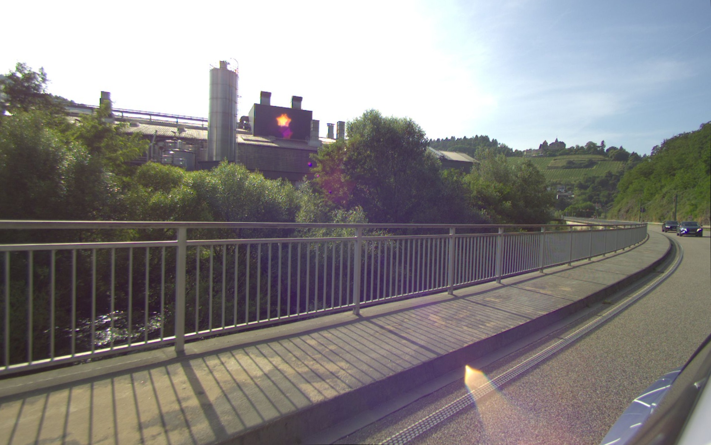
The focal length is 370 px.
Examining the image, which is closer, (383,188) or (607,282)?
(607,282)

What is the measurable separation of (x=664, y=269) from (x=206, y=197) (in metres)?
20.6

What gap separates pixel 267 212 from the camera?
77.0 feet

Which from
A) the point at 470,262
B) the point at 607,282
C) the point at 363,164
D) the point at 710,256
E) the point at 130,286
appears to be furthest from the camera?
the point at 363,164

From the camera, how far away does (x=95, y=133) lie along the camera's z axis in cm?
1912

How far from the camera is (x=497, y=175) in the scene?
221 feet

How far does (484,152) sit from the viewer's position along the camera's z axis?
66428 mm

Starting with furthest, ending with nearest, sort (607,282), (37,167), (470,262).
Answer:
1. (37,167)
2. (607,282)
3. (470,262)

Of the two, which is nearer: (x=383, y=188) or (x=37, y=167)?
(x=37, y=167)

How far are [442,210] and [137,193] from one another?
78.3 ft

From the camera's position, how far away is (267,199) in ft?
77.8

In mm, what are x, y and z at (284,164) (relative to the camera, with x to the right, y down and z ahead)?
(-12057, -9450, 66615)

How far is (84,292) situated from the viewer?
20402 millimetres

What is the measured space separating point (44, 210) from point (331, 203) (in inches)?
868

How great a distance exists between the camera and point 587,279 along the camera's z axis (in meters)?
8.54

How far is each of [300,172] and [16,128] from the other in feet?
167

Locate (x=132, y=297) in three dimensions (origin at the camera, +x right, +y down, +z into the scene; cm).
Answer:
(-1173, 412, 1974)

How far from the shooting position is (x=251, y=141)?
6826cm

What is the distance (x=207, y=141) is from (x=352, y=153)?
96.4 feet

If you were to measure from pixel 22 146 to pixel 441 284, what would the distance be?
25121 mm

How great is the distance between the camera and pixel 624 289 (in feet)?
27.6

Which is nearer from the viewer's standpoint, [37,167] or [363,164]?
[37,167]

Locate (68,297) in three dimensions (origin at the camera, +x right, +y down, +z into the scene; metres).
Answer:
(-13.13, 3.54, 17.11)
